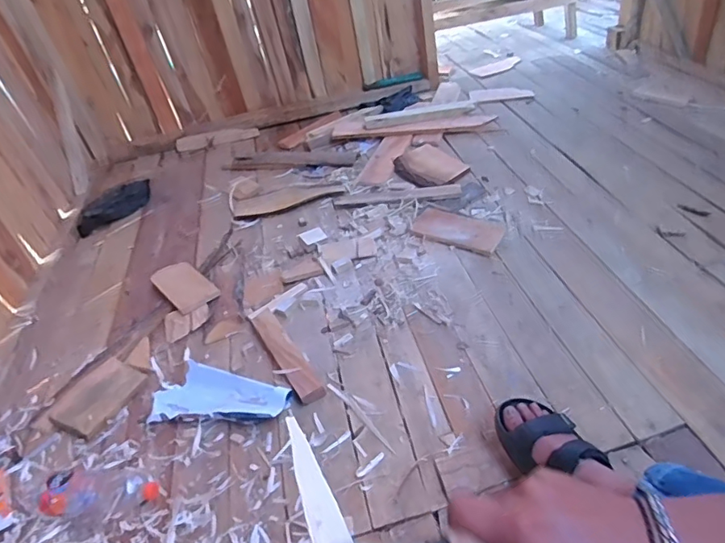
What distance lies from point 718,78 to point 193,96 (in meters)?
1.936

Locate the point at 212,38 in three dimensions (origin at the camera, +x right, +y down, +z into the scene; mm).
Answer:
(-535, -847, 1957)

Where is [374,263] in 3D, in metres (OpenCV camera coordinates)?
(0.033, -0.020, 1.254)

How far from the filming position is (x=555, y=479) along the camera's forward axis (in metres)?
0.305

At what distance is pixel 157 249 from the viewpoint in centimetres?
146.9

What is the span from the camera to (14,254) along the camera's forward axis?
138.0cm

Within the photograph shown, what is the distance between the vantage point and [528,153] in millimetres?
1552

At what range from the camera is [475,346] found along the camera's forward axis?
100.1cm

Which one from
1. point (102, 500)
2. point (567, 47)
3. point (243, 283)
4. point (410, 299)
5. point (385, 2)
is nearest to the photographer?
point (102, 500)

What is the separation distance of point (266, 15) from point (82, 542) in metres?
1.735

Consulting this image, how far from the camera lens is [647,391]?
2.751 feet

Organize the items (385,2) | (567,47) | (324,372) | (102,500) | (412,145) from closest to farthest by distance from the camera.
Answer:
(102,500)
(324,372)
(412,145)
(385,2)
(567,47)

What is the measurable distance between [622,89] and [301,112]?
123.1cm

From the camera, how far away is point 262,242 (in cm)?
142.3

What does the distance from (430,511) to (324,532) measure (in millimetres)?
524

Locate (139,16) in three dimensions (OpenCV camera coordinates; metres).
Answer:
(-0.762, -0.882, 1.895)

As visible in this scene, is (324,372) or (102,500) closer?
(102,500)

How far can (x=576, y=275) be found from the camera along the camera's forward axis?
110.6cm

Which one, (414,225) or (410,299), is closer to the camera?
(410,299)

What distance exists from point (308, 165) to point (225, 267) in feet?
1.764

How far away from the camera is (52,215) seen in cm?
161.7

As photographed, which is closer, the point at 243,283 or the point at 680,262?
the point at 680,262

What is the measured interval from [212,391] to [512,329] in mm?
599
